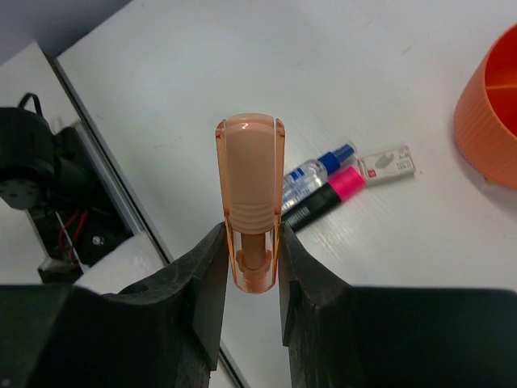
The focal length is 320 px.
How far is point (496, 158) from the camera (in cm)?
27.4
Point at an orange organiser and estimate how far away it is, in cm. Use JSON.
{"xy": [485, 115], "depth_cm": 26.0}
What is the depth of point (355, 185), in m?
0.34
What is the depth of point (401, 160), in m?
0.33
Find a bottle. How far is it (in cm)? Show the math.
Pixel: (313, 173)
Endpoints: (304, 162), (321, 185)
Apparent span = √((321 − 304)² + (185 − 162)²) = 29 px
Real span ≈ 3.1 cm
Distance from the camera = focal length × real span / apparent span = 320 × 3.1 / 29 = 34.2 cm
